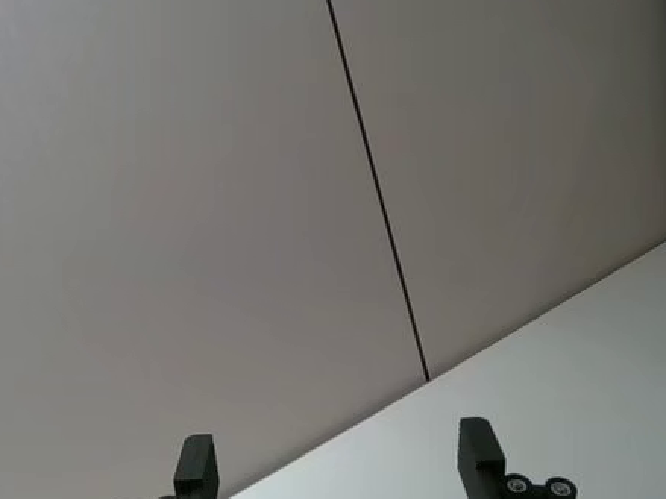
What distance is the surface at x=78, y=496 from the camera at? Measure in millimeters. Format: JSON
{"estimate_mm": 472}
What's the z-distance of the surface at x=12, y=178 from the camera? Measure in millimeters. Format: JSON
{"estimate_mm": 414}
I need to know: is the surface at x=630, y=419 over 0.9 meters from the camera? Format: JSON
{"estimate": false}
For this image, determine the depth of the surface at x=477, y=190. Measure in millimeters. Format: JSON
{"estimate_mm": 619}
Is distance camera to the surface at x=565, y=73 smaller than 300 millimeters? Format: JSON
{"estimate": false}
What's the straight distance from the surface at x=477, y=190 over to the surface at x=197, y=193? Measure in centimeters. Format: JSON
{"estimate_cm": 29.2}
